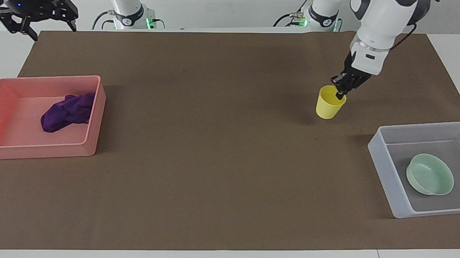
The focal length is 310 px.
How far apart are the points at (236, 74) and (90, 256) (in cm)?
70.9
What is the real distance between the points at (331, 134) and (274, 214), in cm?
31.8
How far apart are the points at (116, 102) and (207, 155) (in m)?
0.368
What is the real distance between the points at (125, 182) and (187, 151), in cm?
19.7
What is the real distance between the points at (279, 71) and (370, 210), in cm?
53.5
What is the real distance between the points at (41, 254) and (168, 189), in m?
0.344
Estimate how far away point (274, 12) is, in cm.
194.9
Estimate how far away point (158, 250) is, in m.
0.776
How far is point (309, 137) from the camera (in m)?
0.972
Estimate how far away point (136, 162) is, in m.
0.916
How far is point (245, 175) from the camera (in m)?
0.900
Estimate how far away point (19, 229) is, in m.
0.801
